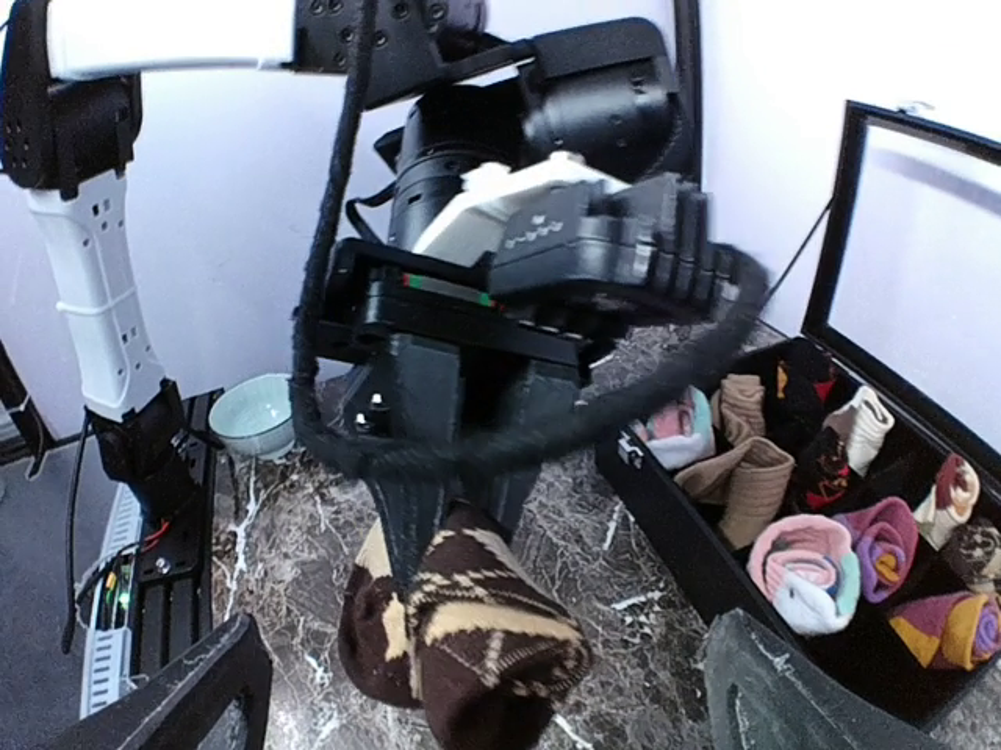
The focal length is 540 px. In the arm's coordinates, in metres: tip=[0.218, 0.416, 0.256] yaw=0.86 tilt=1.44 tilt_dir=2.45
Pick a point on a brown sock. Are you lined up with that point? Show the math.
Brown sock: pixel (745, 480)
Going straight down, the gripper lands at: (491, 666)
Gap right in the picture ≈ 0.167 m
Gap up in the picture ≈ 0.201 m
Picture right, in the arm's axes = (cos(yaw), sin(yaw)) = (cos(0.86), sin(0.86)) = (0.652, 0.758)
Picture up, in the arm's axes = (-sin(yaw), cos(yaw)) = (-0.758, 0.652)
Move = gap right × picture right + gap up × picture up = 0.167 × (0.652, 0.758) + 0.201 × (-0.758, 0.652) = (-0.043, 0.258) m
Target = tip + move = (0.218, 0.416) + (-0.043, 0.258) = (0.175, 0.674) m
Length of the move = √((-0.043)² + 0.258²) = 0.262 m
Lined up (within 0.02 m)? 0.262 ≥ 0.02, so no
